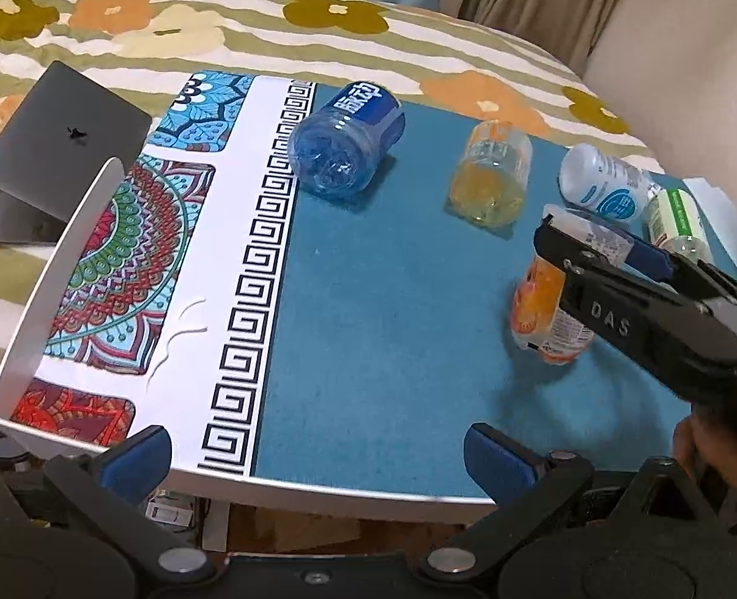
What is the distance between the camera and the point at (308, 230) in cm?
31 centimeters
Can you tell how far the point at (292, 287) is from the camera in cm?
28 centimeters
What is the true 3D distance from the point at (545, 150) to the point at (537, 15) in cm?
127 centimeters
Going by depth from the camera, is the point at (268, 379) the nearer one relative to the point at (545, 150)? Write 1 for yes and 0 for no.
1
how far away is the point at (232, 219) from the camera in this shot
In cm, please.
30 centimeters
How much distance separates the camera from the point at (369, 101) in cm?
31 centimeters
How far is the point at (537, 15) from where the picture was taken in cm?
131 centimeters
